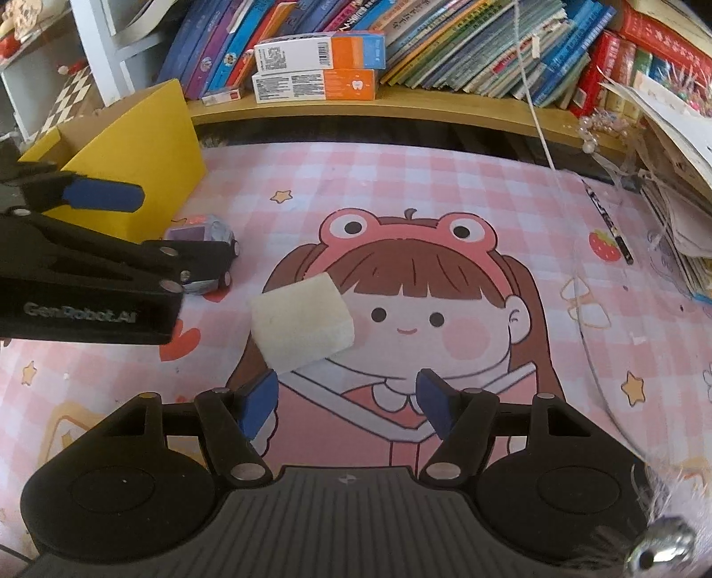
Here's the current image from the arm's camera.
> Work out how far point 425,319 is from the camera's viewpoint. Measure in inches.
About 8.2 inches from the camera.
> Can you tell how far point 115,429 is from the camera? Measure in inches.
I'd say 2.5 inches.
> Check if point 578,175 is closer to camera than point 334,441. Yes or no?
No
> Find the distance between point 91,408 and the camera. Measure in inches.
Roughly 7.0 inches.
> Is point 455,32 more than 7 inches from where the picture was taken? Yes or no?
Yes
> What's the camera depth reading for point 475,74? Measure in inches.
12.6 inches.
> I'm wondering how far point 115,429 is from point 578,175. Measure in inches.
It's about 17.6 inches.
